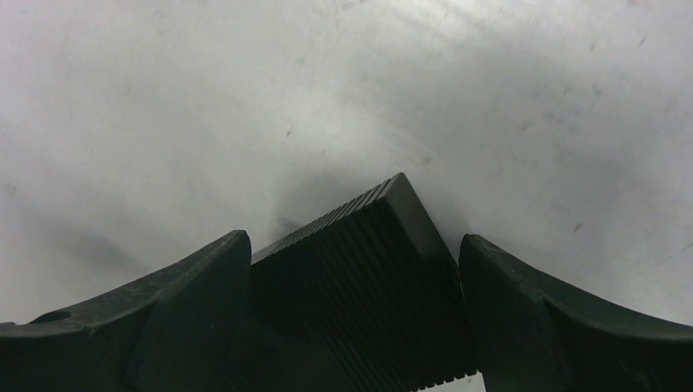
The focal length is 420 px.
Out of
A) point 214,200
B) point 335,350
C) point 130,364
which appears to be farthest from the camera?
point 214,200

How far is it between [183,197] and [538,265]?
143mm

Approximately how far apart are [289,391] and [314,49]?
0.126m

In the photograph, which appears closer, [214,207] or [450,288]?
[450,288]

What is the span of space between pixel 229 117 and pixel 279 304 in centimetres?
7.3

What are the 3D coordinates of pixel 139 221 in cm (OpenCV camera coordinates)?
(-9.4, 1.2, 19.4)

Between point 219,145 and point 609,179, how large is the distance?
5.48 inches

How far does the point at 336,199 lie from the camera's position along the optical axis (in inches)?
6.28

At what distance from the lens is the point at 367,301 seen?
13.9 cm

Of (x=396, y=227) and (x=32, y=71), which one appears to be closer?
(x=396, y=227)

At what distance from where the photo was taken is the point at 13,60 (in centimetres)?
18.9

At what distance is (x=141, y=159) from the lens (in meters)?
0.183

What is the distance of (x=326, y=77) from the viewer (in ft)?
0.482

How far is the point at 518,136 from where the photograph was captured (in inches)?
5.23

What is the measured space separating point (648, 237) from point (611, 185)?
2.1 cm

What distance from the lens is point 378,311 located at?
0.455 ft

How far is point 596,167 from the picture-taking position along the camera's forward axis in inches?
5.05

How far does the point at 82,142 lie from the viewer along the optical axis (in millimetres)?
190

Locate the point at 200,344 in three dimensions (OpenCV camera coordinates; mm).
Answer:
(-36, 37, 106)

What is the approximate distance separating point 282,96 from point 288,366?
99 mm

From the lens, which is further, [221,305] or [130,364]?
[221,305]

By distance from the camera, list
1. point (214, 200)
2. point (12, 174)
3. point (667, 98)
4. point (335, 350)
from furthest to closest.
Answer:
point (12, 174) > point (214, 200) > point (335, 350) > point (667, 98)

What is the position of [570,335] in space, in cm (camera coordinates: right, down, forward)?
(3.9, 2.4, 7.2)
